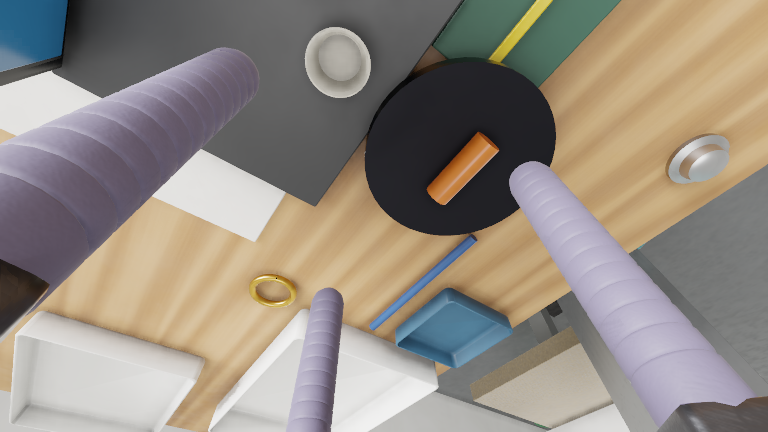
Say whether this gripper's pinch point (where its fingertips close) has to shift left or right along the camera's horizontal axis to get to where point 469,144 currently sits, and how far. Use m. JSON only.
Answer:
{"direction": "right", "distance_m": 0.080}

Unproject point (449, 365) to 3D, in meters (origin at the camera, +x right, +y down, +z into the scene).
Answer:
(0.108, 0.247, 0.530)

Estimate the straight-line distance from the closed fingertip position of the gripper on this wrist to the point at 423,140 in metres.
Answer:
0.163

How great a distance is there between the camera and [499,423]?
7.810ft

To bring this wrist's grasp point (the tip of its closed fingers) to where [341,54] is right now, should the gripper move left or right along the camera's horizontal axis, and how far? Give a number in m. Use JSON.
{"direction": "left", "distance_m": 0.027}

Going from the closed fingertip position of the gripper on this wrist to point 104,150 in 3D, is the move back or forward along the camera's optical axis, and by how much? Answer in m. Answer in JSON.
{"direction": "back", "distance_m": 0.094}

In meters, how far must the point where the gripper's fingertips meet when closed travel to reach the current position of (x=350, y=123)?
0.173

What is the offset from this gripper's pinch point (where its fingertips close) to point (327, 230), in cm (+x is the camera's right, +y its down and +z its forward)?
(-6.2, 2.6, 24.9)

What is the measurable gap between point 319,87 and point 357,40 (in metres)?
0.044

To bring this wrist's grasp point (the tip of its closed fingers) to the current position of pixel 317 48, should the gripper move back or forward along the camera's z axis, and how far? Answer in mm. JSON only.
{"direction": "forward", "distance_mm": 103}

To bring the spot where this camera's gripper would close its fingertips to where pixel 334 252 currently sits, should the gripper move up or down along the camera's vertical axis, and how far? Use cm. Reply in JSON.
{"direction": "down", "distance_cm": 5.5}

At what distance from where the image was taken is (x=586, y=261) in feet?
0.278

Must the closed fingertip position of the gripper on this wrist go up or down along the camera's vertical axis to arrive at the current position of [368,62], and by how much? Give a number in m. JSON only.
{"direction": "up", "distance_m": 0.104}

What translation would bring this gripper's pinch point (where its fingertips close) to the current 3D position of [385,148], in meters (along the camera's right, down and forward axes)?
(0.008, -0.052, 0.150)

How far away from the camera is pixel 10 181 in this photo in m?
0.036

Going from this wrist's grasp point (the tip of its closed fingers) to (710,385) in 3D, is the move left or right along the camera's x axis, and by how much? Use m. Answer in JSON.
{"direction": "right", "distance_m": 0.064}

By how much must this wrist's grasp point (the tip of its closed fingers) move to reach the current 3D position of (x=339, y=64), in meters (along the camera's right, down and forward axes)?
(-0.029, -0.112, 0.115)

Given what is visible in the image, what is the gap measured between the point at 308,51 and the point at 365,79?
44 mm

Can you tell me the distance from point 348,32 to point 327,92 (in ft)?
0.146

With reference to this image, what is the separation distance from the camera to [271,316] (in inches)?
19.17
